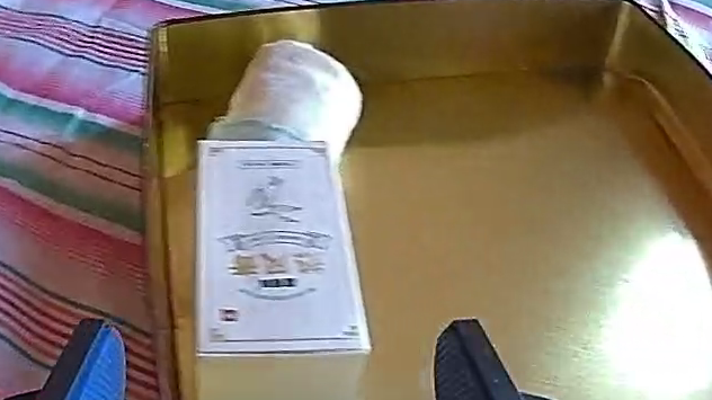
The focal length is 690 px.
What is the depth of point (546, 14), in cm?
36.4
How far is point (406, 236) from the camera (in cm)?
29.8
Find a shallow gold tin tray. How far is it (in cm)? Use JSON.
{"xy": [573, 218], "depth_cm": 30.6}
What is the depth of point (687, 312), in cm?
26.4
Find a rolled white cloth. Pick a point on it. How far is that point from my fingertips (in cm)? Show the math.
Where the fingertips would meet: pixel (276, 328), depth ≈ 13.1 cm
Rolled white cloth: pixel (296, 90), depth ≈ 30.3 cm
Forward = object depth − fingertip depth = 30.3 − 13.1 = 17.2 cm
Right of the fingertips ≈ 0.9 cm
Down from the fingertips ≈ -6.0 cm
Distance = √(forward² + right² + down²) = √(17.2² + 0.9² + (-6.0)²) = 18.2 cm
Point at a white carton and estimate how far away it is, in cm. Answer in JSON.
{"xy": [279, 278], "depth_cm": 21.8}
